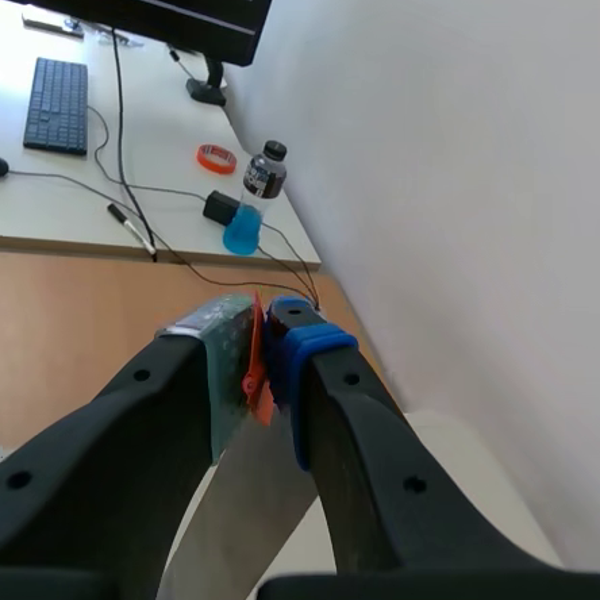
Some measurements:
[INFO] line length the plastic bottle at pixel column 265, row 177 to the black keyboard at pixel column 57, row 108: 52.9 centimetres.
